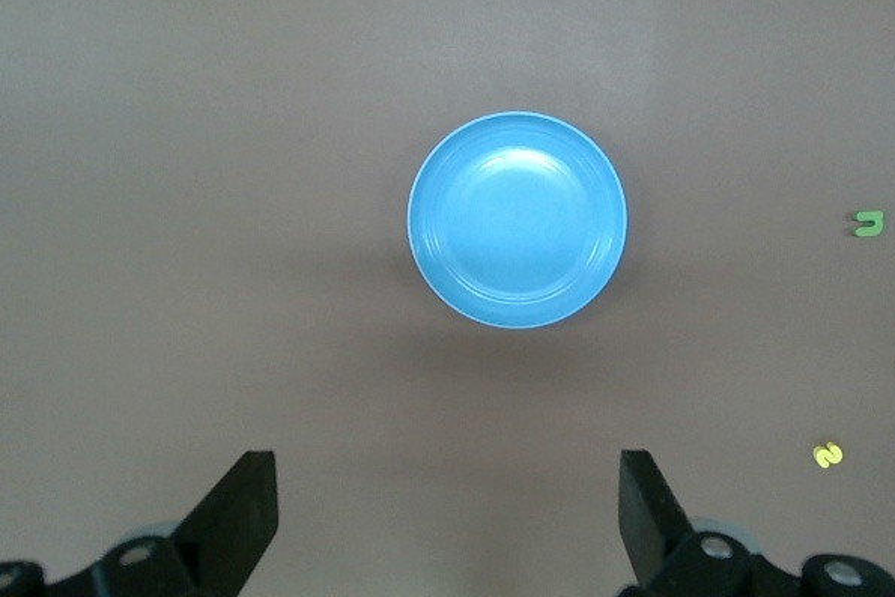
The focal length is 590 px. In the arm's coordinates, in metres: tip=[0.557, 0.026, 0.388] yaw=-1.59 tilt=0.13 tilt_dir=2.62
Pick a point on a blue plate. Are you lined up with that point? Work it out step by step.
Blue plate: at (518, 220)
Spot straight below the gripper: (500, 227)
Error right in the picture ≈ 0.017 m
Error up in the picture ≈ 0.006 m
Picture right, in the arm's axes = (cos(yaw), sin(yaw)) = (cos(-1.59), sin(-1.59)) = (-0.019, -1.000)
Picture up, in the arm's axes = (-sin(yaw), cos(yaw)) = (1.000, -0.019)
Move = error right × picture right + error up × picture up = 0.017 × (-0.019, -1.000) + 0.006 × (1.000, -0.019) = (0.006, -0.017) m
Goal = tip + move = (0.557, 0.026) + (0.006, -0.017) = (0.563, 0.009) m
Length of the move = √(0.006² + (-0.017)²) = 0.018 m
Lined up (within 0.02 m)? 0.018 < 0.02, so yes
